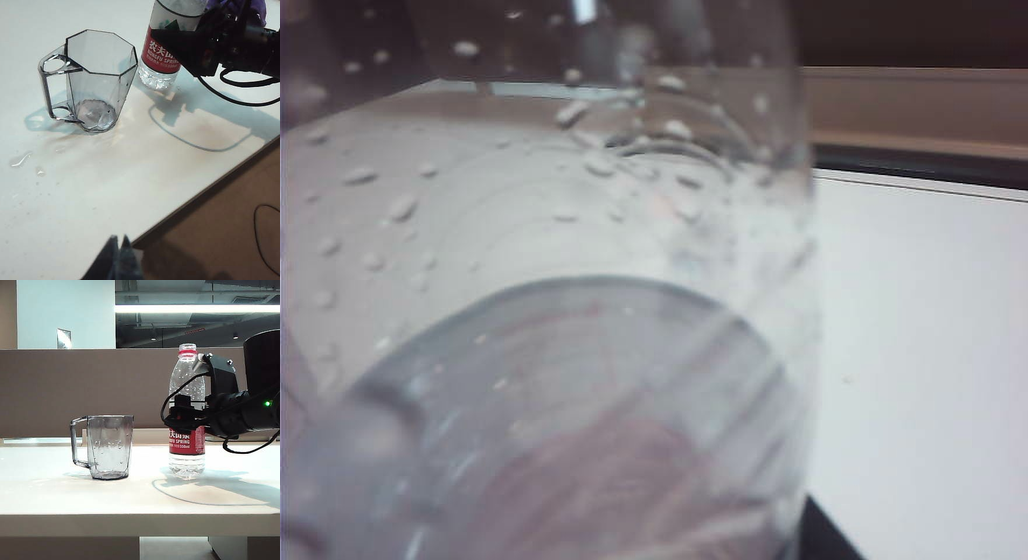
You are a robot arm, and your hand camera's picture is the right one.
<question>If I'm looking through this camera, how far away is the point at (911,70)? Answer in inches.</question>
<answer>17.3</answer>
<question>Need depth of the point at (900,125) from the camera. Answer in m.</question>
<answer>0.463</answer>
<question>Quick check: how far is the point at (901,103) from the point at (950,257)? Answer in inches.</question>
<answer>8.3</answer>
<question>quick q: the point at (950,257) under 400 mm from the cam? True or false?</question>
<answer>True</answer>
